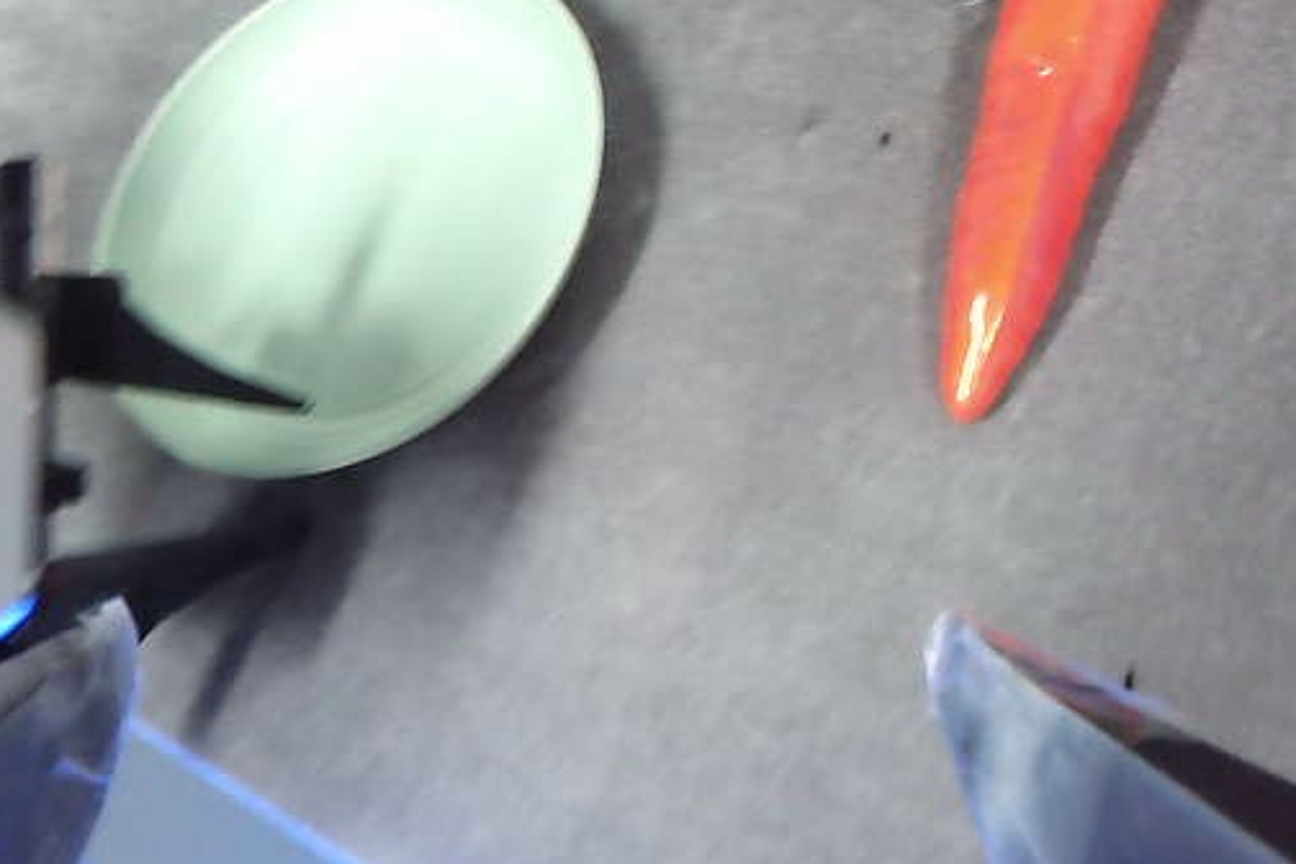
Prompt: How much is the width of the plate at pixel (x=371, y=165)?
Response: approx. 20.4 centimetres

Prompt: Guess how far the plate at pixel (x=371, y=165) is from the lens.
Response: approx. 42.6 centimetres

